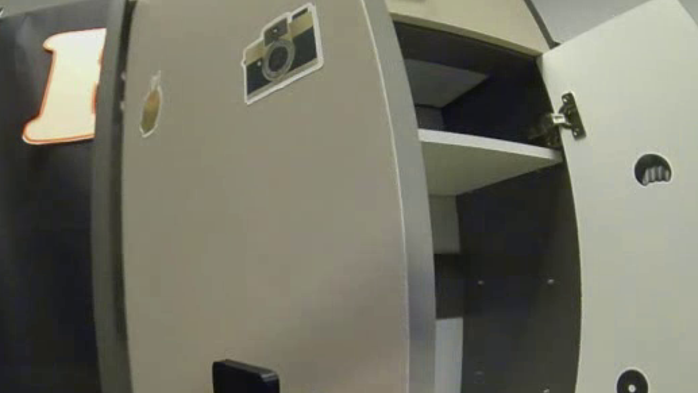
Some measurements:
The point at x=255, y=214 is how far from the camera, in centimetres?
16.2 centimetres
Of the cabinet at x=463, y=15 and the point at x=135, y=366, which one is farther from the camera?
the cabinet at x=463, y=15
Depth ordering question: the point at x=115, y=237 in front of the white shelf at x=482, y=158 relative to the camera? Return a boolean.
true
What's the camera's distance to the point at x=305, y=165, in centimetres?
14.4 centimetres
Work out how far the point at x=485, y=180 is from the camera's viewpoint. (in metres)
0.604 metres
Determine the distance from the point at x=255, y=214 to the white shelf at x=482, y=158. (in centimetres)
38.2 centimetres
